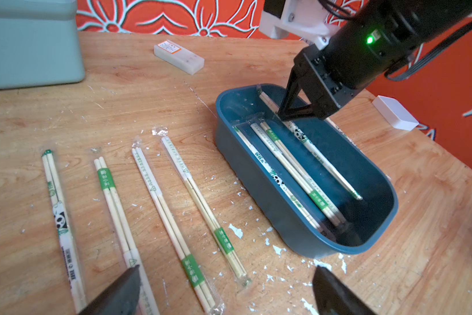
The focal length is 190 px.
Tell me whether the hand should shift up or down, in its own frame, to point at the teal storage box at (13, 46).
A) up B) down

A)

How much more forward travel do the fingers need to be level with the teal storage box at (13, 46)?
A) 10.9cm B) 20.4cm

B)

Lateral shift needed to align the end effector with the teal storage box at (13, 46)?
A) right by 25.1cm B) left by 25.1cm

B)

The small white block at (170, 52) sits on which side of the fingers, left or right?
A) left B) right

A)

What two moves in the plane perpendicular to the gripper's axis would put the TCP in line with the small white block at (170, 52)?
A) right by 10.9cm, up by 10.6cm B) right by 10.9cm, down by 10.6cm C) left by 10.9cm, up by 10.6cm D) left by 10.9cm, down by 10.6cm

C)

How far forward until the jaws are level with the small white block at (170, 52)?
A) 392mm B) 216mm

A)

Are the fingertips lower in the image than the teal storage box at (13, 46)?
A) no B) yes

B)

